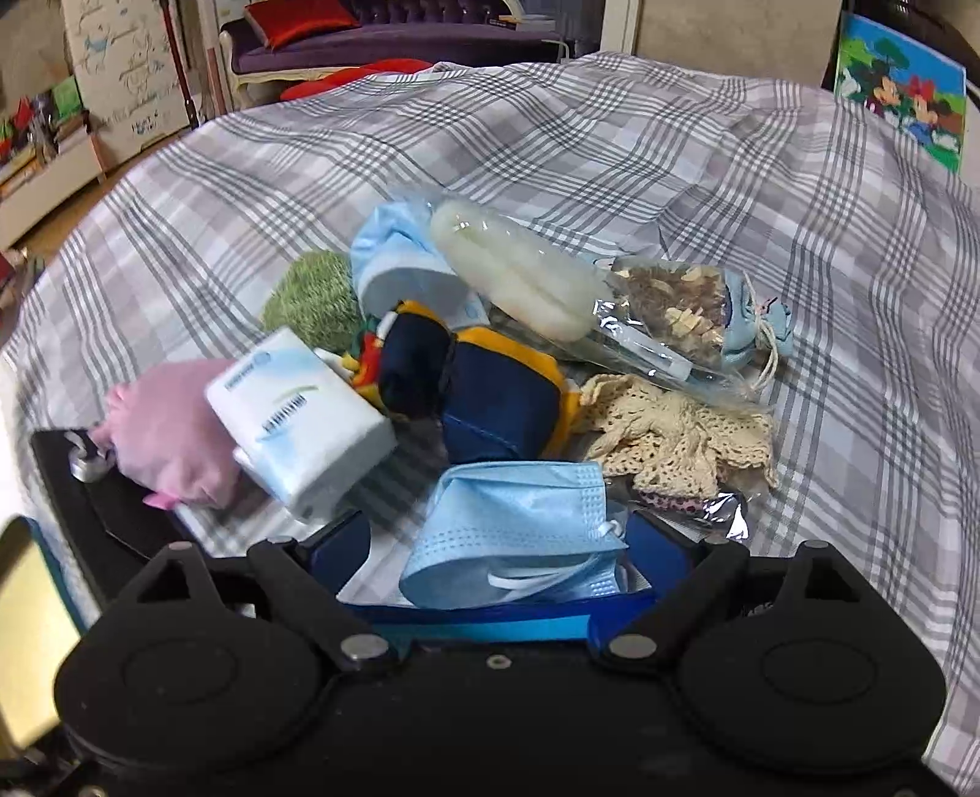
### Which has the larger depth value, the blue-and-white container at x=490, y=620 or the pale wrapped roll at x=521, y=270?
pale wrapped roll

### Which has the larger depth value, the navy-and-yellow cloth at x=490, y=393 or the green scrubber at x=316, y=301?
green scrubber

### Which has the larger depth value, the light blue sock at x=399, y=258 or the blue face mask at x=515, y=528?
light blue sock

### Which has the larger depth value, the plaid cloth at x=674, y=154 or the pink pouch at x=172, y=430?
plaid cloth

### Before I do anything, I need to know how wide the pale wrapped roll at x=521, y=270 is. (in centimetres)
3.5

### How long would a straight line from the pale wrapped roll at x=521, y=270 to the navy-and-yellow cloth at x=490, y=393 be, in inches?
2.1

